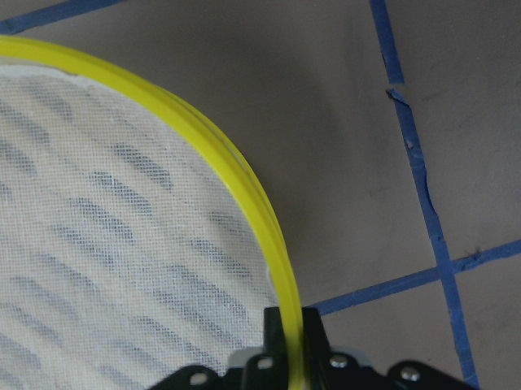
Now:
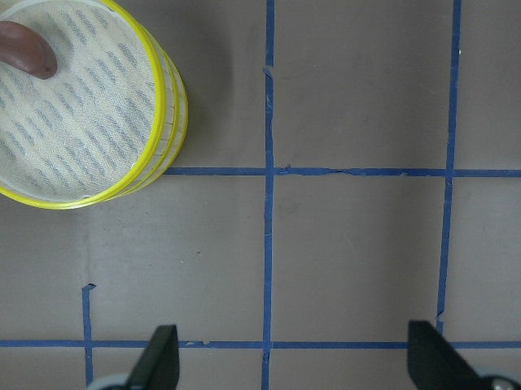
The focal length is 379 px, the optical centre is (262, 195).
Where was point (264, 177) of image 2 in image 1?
[438, 283]
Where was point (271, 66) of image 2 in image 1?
[400, 83]
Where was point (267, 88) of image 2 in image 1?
[404, 124]
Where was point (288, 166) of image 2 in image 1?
[477, 252]
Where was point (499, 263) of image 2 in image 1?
out of view
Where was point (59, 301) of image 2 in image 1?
out of view
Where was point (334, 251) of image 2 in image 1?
out of view
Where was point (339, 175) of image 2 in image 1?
out of view
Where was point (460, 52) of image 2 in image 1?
out of view
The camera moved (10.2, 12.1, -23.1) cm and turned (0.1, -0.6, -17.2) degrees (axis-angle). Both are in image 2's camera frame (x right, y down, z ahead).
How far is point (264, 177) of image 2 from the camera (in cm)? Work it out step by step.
In image 1: (438, 283)
Lens distortion: small
With the camera's turn undone = (438, 283) rotated by (-0.1, 0.6, 17.2) degrees = (409, 333)
Shift in y = 333 - 177 = 156 px
Pixels from centre = 333 - 195 = 138 px
Depth = (focal length * move down - pixels from centre * move ahead) / shift = (379 * 12.1 - 138 * (-23.1)) / 156 = (4585.9 - (-3187.8)) / 156 = 7773.7 / 156 = 49.8 cm
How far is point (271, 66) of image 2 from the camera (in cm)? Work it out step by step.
In image 1: (400, 83)
Lens distortion: small
With the camera's turn undone = (400, 83) rotated by (-0.1, 0.6, 17.2) degrees = (431, 130)
Shift in x = 431 - 271 = 160 px
Pixels from centre = 431 - 262 = 169 px
Depth = (focal length * move right - pixels from centre * move ahead) / shift = (379 * 10.2 - 169 * (-23.1)) / 160 = (3865.8 - (-3903.9)) / 160 = 7769.7 / 160 = 48.6 cm
